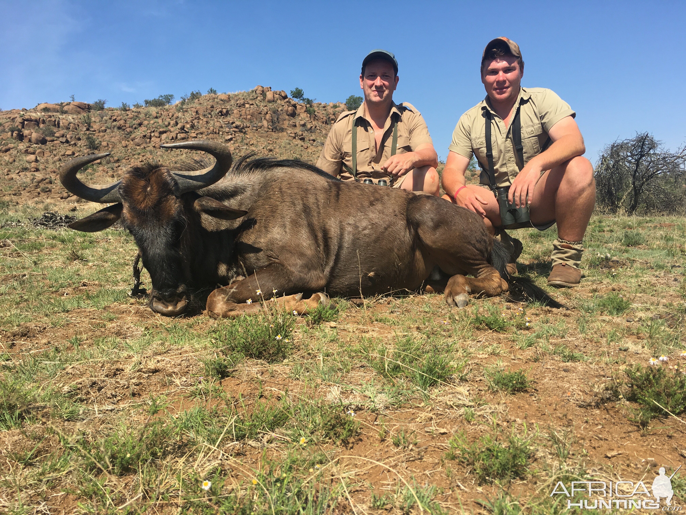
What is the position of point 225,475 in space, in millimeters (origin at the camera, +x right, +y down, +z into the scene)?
(-538, 998, 1879)

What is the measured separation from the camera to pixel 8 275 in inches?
224

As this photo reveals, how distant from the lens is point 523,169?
4664mm

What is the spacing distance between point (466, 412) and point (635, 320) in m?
2.63

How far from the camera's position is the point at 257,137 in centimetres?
3803

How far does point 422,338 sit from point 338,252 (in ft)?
5.67

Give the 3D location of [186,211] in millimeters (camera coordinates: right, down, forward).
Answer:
(-1630, -475, 4258)

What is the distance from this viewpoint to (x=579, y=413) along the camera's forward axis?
2.33 metres

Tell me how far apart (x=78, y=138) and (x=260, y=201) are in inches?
1388

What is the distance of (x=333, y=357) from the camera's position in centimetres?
302

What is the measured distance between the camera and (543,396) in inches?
99.3

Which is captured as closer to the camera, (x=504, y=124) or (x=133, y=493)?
(x=133, y=493)

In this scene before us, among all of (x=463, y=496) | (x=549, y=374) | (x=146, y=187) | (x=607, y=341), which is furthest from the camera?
(x=146, y=187)

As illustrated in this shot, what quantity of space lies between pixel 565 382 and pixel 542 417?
0.52 metres

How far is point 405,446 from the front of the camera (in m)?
2.07

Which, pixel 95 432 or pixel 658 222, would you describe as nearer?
pixel 95 432

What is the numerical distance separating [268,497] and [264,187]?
377cm

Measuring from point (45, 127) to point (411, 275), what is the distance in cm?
3818

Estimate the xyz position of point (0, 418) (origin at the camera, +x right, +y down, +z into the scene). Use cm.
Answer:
(-188, 88, 225)

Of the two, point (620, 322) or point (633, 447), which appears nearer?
point (633, 447)

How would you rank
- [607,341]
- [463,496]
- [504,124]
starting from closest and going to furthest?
[463,496]
[607,341]
[504,124]

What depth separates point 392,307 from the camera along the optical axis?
453cm

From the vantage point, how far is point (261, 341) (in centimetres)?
307
